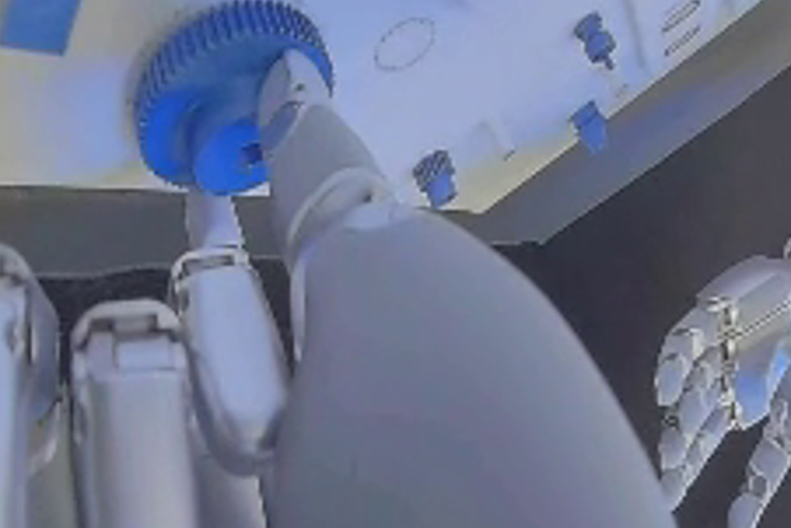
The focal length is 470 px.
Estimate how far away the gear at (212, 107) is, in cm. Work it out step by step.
Actual size ≈ 5.5 cm
Opposite edges: (166, 181), (280, 1)
Size in pixels = √((280 − 166)² + (181 − 1)²) = 213 px
Depth = focal length × actual size / size in pixels = 470 × 5.5 / 213 = 12.1 cm
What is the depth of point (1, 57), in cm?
9.2
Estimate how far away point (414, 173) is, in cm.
26.2
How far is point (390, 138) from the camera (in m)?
0.22
